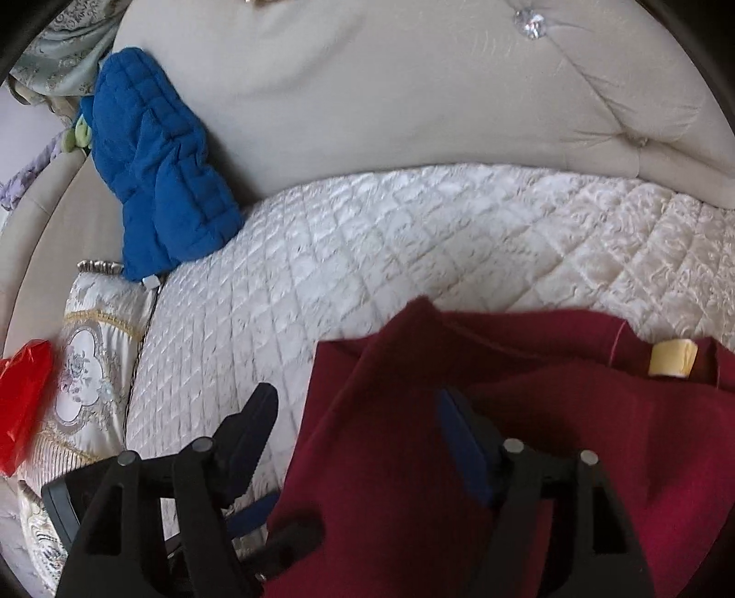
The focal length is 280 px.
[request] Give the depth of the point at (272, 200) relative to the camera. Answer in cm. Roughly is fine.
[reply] roughly 43cm
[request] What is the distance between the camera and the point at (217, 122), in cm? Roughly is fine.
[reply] roughly 32cm
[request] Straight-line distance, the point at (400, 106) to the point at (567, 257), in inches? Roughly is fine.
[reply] roughly 8in
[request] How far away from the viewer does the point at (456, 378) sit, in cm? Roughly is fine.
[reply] roughly 13cm
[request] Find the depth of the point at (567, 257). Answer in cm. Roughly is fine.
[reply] roughly 14cm
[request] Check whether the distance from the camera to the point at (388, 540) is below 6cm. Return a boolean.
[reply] false
